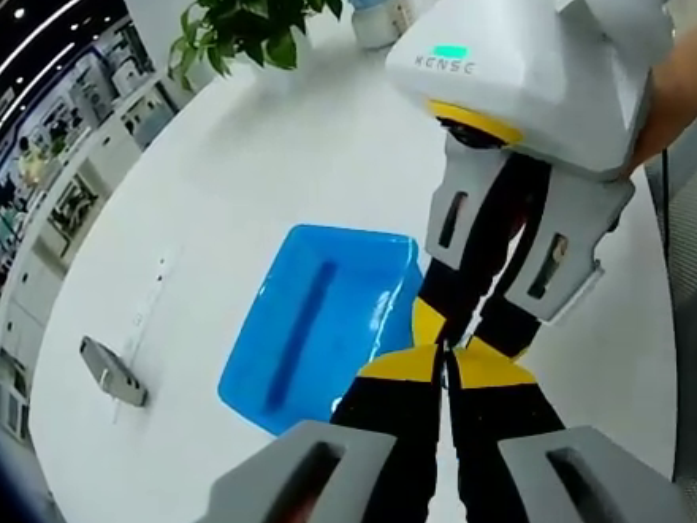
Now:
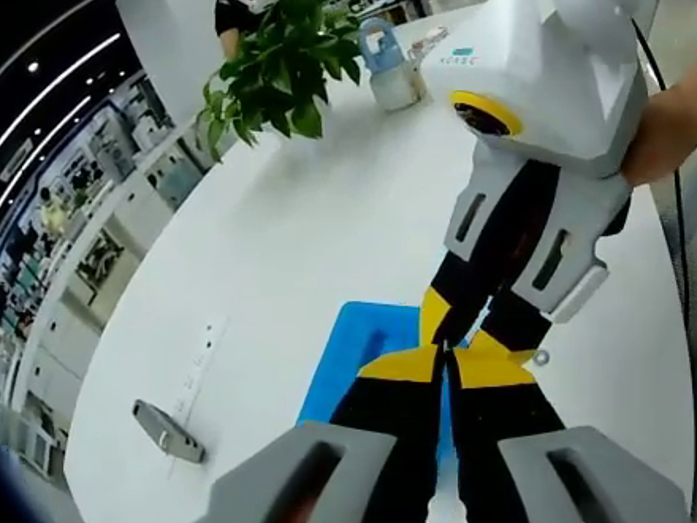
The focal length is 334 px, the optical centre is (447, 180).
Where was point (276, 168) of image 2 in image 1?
[248, 101]
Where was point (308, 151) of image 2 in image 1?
[282, 85]
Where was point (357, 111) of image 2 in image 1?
[335, 48]
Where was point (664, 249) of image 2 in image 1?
[645, 202]
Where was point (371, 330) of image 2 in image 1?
[322, 259]
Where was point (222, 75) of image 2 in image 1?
[201, 2]
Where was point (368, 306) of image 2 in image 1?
[320, 230]
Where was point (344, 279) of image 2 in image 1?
[304, 209]
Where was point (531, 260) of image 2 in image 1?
moved
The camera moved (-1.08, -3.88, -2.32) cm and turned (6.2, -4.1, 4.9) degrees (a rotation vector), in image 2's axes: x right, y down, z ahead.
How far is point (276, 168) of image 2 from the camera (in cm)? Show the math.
In image 1: (248, 101)
Lens distortion: too large to triangulate
Depth by eye ≈ 72.4 cm
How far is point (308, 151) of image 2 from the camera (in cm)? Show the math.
In image 1: (282, 85)
Lens distortion: too large to triangulate
Depth by eye ≈ 73.2 cm
